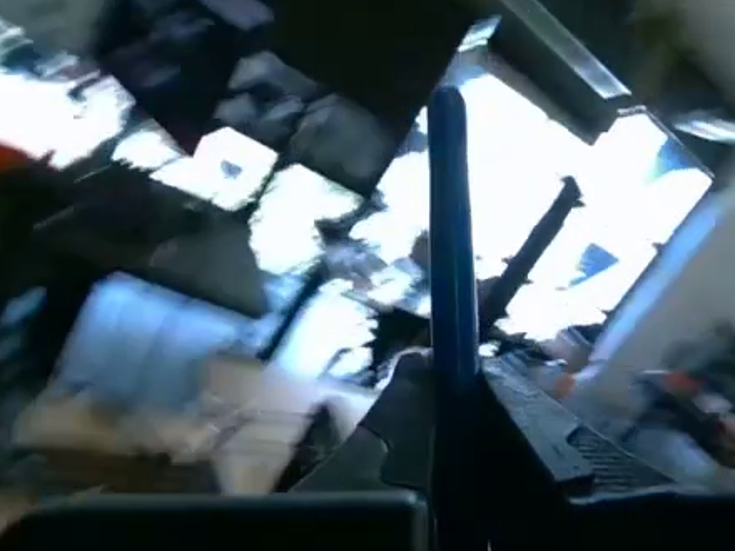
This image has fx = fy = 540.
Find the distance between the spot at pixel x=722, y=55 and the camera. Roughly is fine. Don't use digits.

Two hundred fifty-five centimetres.

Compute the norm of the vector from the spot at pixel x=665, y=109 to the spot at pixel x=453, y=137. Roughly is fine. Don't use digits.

Three hundred forty centimetres.

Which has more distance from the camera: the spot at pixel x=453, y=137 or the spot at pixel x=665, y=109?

The spot at pixel x=665, y=109.

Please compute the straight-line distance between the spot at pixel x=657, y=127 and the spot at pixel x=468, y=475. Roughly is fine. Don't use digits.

Three hundred forty-five centimetres.

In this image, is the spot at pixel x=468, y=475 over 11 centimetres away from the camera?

No.

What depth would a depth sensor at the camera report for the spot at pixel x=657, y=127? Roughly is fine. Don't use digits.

Two hundred ninety-nine centimetres.

